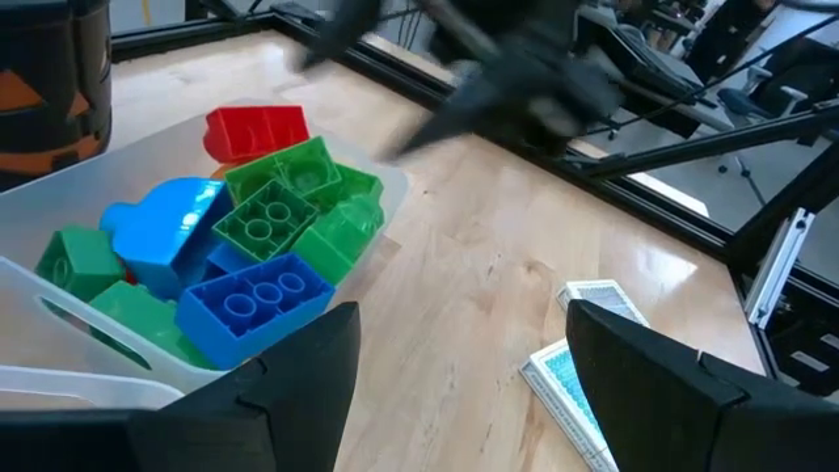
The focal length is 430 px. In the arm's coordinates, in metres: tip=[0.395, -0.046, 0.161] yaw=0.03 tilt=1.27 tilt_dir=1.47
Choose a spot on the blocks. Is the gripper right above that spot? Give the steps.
Blocks: pixel (249, 249)
Going straight down, the gripper lands: below the image
Error right in the image ~ -0.069 m
Error up in the image ~ 0.090 m
Image right, in the arm's axes = (cos(yaw), sin(yaw)) = (cos(0.03), sin(0.03)) = (1.000, 0.030)
Image up, in the arm's axes = (-sin(yaw), cos(yaw)) = (-0.030, 1.000)
Move = error right * image right + error up * image up = -0.069 * (1.000, 0.030) + 0.090 * (-0.030, 1.000) = (-0.072, 0.088) m
Goal = tip + move = (0.395, -0.046) + (-0.072, 0.088) = (0.323, 0.042) m
Length of the move = sqrt((-0.072)**2 + 0.088**2) = 0.114 m
Lined up (within 0.02 m)? 0.114 >= 0.02, so no
